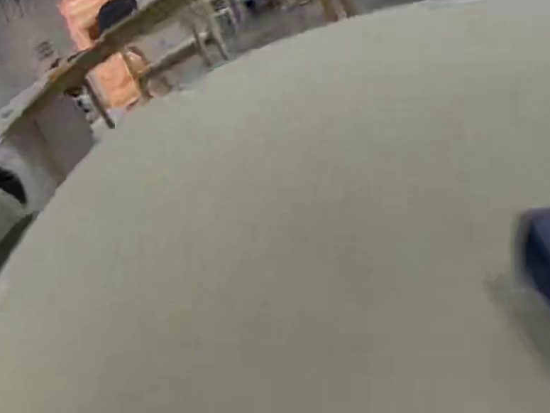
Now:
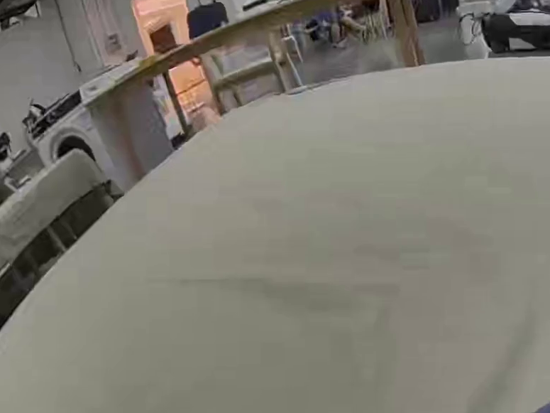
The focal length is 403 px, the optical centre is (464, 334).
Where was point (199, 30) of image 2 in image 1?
[107, 26]
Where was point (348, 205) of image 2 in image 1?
[119, 319]
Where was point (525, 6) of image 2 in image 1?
out of view
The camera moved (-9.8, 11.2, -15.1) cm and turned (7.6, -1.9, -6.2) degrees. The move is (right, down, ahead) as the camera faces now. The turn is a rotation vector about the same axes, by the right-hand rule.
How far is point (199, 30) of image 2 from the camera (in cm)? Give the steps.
In image 1: (107, 26)
Lens distortion: too large to triangulate
Estimated depth ≈ 141.9 cm
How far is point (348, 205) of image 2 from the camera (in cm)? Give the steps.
In image 1: (119, 319)
Lens distortion: too large to triangulate
Estimated depth ≈ 34.7 cm
